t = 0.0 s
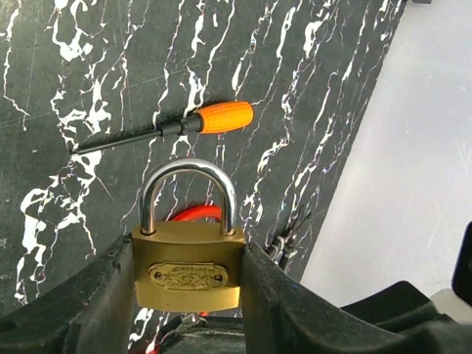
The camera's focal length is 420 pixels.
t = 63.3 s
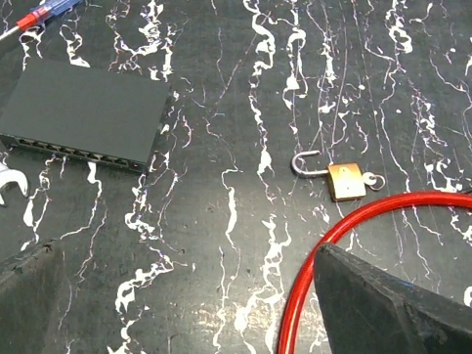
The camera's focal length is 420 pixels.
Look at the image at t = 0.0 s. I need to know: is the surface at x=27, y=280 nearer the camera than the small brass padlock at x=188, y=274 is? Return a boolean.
False
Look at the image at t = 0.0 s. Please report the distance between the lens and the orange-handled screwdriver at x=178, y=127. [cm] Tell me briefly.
Maybe 36.5 cm.
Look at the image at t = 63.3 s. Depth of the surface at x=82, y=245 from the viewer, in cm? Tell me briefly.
I'd estimate 38.4 cm.
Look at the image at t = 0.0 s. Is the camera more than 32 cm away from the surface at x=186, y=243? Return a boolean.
False
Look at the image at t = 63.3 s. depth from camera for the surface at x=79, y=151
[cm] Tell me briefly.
It's roughly 40.5 cm from the lens.
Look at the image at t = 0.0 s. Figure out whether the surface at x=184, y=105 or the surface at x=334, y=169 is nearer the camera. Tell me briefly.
The surface at x=184, y=105.
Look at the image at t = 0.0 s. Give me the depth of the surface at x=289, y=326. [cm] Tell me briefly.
The surface at x=289, y=326 sits about 7.6 cm away.
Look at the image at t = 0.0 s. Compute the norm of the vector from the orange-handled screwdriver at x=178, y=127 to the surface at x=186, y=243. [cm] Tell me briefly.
Best guess: 24.4 cm.
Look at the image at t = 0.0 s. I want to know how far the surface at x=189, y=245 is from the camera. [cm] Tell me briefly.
Looks like 13.2 cm.
